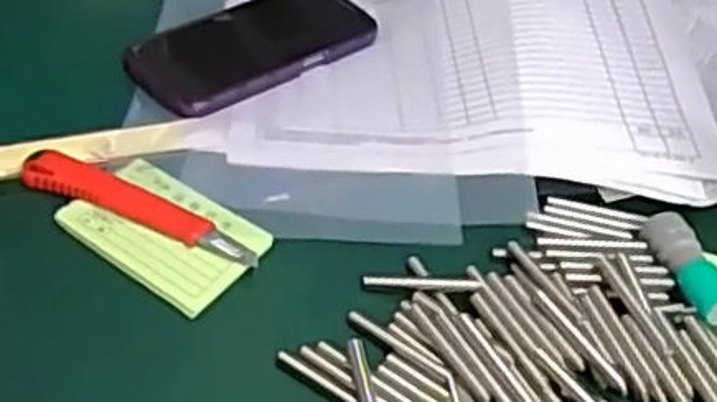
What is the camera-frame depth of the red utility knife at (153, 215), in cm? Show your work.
Edge pixels: (20, 167), (256, 254)
Physical span parallel to the image plane ≈ 13.5 cm
Span in pixels = √((256 − 20)² + (254 − 167)²) = 252 px
Focal length ≈ 970 px
Depth = focal length × physical span / span in pixels = 970 × 13.5 / 252 = 52.0 cm
